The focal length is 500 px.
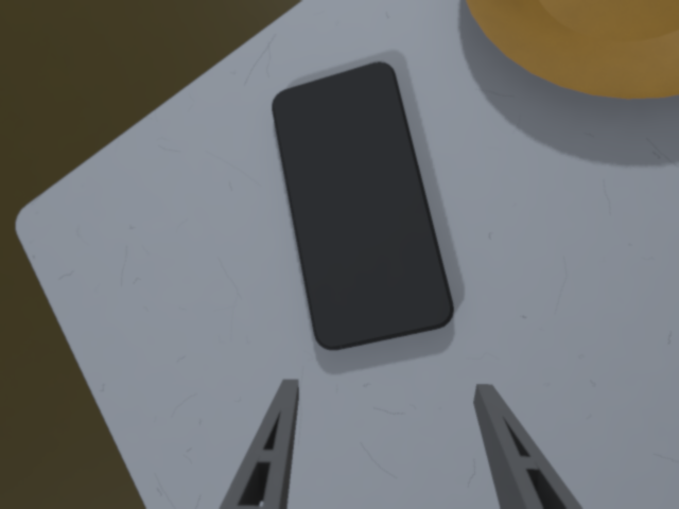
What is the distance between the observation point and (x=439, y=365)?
24.6 centimetres

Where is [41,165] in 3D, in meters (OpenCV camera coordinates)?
(-0.187, -0.056, 0.316)

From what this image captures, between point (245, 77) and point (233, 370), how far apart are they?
169 millimetres

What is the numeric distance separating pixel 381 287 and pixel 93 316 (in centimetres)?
16.8

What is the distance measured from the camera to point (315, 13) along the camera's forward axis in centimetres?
29.5

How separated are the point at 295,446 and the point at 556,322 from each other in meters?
0.142

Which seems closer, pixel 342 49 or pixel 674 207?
pixel 674 207

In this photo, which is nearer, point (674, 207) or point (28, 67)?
point (674, 207)

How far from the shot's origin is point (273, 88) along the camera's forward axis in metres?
0.292

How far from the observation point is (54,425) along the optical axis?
0.283m

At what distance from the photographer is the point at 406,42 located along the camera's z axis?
28.0cm

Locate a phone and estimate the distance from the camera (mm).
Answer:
(360, 210), 260 mm

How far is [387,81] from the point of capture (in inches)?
10.61

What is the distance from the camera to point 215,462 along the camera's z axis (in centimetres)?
26.0

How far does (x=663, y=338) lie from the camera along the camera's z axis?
9.01 inches

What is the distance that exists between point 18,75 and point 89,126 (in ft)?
0.232

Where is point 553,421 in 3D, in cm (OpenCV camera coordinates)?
(9.9, 7.7, 23.2)

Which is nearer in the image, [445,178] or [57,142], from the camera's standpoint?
[445,178]
